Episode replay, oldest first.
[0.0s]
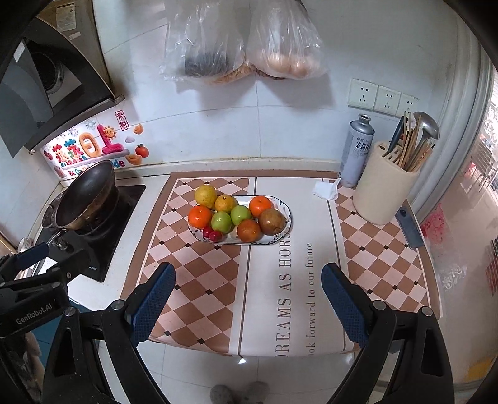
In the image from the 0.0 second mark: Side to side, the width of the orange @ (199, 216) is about 6.0 cm.
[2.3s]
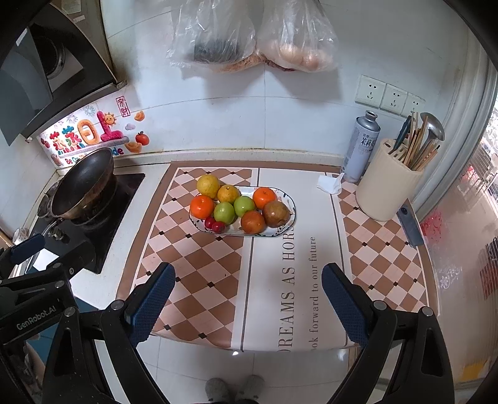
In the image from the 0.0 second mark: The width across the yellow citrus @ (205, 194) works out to 6.0 cm.
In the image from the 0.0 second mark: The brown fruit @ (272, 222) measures 6.2 cm across.
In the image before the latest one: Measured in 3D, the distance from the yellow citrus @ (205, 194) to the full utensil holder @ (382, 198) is 46.5 cm.
